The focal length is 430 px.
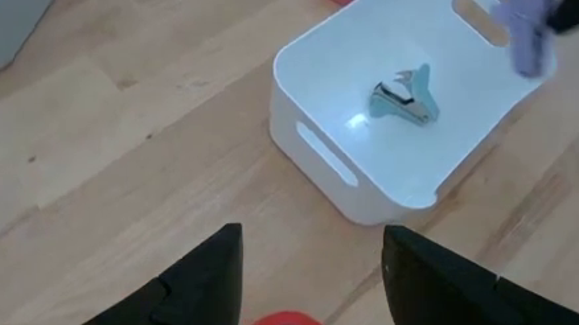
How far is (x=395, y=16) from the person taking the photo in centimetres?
39.3

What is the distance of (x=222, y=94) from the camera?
1.161 feet

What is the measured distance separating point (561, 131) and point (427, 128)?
0.139 meters

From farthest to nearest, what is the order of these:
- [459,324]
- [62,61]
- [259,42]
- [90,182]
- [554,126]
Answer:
[554,126] > [259,42] > [62,61] > [90,182] > [459,324]

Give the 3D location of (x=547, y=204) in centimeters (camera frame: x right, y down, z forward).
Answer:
(22.3, 3.6, 37.8)

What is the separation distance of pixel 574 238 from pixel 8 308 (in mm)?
434

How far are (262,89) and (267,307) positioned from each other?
176 mm

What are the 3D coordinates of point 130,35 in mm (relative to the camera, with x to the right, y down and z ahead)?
(-136, -109, 357)

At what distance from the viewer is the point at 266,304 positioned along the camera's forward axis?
0.297 metres

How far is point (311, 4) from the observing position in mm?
410

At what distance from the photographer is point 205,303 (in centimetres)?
6.9

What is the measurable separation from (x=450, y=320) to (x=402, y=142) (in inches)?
12.02

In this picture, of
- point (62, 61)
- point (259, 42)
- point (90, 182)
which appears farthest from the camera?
point (259, 42)

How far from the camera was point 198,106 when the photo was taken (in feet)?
1.132

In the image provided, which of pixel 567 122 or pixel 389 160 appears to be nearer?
pixel 389 160

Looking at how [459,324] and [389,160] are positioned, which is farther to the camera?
[389,160]

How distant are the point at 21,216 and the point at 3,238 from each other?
18 millimetres

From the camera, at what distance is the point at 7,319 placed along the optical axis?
0.261m

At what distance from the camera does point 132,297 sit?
0.067m

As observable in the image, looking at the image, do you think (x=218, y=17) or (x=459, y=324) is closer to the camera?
(x=459, y=324)

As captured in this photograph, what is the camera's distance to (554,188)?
0.386 metres

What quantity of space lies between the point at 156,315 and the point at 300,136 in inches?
9.50

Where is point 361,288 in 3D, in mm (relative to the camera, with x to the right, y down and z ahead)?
(52, 93, 316)
